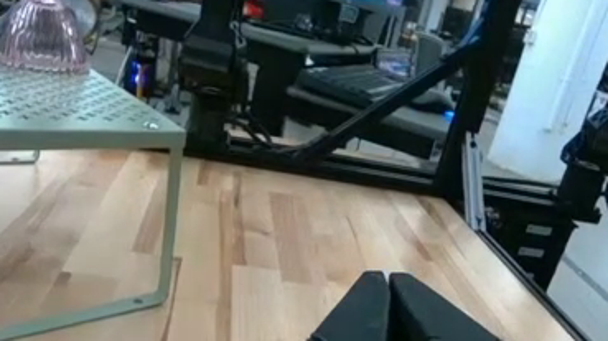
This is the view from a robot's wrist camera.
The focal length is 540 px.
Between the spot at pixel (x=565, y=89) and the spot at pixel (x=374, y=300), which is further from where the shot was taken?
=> the spot at pixel (x=565, y=89)
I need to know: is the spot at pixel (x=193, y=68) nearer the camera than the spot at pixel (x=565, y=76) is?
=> yes
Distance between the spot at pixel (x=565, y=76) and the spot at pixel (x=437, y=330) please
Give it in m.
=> 3.662m
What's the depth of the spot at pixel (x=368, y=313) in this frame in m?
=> 0.083m
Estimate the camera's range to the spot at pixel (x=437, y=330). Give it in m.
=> 0.076m
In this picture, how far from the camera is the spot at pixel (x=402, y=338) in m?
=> 0.085m
